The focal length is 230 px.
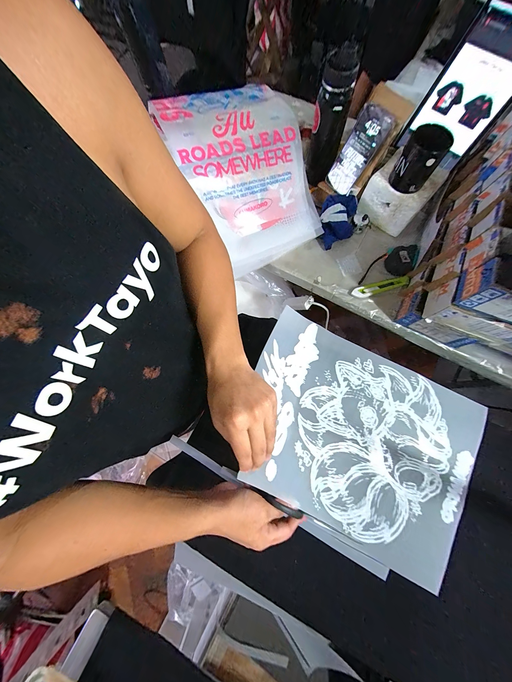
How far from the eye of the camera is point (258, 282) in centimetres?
84.4

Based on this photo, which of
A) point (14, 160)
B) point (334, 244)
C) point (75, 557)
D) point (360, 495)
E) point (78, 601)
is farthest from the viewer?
point (78, 601)

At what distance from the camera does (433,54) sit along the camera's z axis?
3.244 ft

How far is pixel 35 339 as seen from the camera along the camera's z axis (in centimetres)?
15.4

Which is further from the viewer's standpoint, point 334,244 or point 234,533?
point 334,244

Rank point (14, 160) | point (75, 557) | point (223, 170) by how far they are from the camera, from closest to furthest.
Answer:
1. point (14, 160)
2. point (75, 557)
3. point (223, 170)

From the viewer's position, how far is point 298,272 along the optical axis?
0.641 m

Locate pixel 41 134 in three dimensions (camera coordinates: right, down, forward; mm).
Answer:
(-125, -120, 135)

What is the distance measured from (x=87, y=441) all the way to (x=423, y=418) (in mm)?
492

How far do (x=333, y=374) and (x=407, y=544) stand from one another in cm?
27.9

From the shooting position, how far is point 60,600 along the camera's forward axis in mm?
1062

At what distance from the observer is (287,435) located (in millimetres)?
360

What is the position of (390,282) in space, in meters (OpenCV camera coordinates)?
(0.359, -0.156, 0.620)

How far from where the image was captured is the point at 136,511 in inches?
11.01

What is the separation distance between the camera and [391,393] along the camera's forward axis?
418 mm

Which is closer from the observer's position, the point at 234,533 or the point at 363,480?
the point at 234,533

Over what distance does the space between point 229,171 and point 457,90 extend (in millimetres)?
538

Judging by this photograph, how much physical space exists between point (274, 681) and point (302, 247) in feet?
2.930

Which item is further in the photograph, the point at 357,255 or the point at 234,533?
the point at 357,255

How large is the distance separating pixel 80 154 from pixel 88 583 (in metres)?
1.737

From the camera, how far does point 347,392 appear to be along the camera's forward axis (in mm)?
422

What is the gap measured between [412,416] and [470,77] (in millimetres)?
716

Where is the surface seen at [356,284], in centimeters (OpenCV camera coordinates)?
(26.8, -15.1, 62.4)
